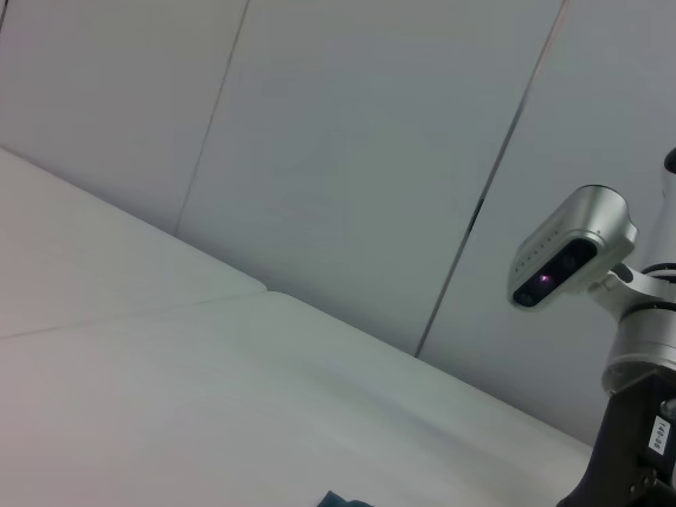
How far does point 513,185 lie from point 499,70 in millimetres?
133

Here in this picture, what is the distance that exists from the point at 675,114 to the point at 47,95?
86.2cm

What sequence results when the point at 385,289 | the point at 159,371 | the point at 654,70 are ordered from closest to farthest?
the point at 159,371
the point at 654,70
the point at 385,289

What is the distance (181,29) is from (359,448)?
2.220 ft

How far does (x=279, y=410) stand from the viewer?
0.590m

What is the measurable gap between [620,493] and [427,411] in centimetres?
30.0

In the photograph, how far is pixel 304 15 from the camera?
36.71 inches

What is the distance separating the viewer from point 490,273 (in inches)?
33.75

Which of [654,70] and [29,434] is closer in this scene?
[29,434]

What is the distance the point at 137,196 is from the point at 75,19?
0.281 metres

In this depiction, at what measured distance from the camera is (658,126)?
2.562ft

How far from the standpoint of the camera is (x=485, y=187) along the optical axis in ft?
2.804

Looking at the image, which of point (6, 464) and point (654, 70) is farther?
point (654, 70)

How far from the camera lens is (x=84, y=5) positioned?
3.489 feet

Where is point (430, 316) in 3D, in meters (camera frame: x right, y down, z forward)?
(0.113, 0.078, 0.886)

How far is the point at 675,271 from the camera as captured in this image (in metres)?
0.542

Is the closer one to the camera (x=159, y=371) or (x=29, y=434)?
(x=29, y=434)

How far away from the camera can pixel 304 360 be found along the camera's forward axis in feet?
2.363

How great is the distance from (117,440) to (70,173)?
722 millimetres

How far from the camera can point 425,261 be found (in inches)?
34.88

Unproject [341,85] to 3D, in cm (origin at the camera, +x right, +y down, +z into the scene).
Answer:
(0.4, -21.3, 91.7)

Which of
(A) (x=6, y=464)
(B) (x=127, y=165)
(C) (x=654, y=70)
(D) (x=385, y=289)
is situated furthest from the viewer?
(B) (x=127, y=165)

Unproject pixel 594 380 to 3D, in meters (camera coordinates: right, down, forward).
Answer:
(0.287, 0.143, 0.819)
